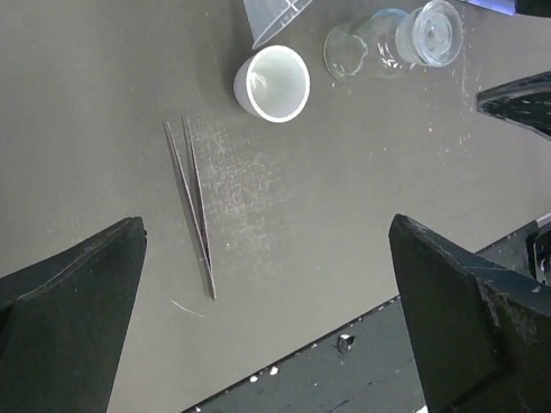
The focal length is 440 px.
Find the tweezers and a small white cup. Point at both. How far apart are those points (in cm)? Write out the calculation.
Tweezers: pixel (195, 204), depth: about 29.0 cm
Small white cup: pixel (273, 80), depth: about 29.0 cm
Difference across the image: about 9.7 cm
Depth difference = 29.0 - 29.0 = 0.0 cm
Total distance = sqrt(difference across the image^2 + depth difference^2) = sqrt(9.7^2 + 0.0^2) = 9.7 cm
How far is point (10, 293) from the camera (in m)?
0.08
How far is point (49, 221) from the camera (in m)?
0.25
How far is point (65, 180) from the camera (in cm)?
25.1
